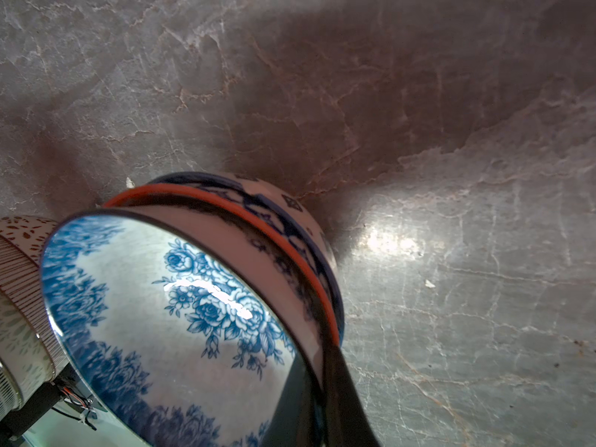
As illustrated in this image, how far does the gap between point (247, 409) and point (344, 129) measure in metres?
0.141

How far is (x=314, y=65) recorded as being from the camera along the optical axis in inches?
4.77

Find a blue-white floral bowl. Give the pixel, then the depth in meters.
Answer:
[179, 310], 0.143 meters

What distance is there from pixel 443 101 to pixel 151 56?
159 mm

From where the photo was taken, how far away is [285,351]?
5.21 inches

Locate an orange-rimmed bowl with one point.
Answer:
(232, 211)

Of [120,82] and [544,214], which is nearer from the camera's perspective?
[544,214]

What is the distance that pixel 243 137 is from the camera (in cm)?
14.9

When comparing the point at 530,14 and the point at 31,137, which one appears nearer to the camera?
the point at 530,14

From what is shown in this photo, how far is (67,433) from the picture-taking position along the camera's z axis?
0.514 meters

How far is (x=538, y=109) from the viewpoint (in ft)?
0.321

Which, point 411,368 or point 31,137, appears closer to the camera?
point 411,368

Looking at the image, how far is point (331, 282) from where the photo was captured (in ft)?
0.327

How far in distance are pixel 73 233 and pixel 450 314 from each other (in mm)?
190

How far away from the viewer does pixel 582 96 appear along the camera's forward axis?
0.300ft

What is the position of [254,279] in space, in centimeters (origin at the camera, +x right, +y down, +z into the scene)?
(-1.2, 1.4, 7.1)

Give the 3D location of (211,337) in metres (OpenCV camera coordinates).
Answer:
(-0.048, 0.060, 0.146)

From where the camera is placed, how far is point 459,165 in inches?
4.58
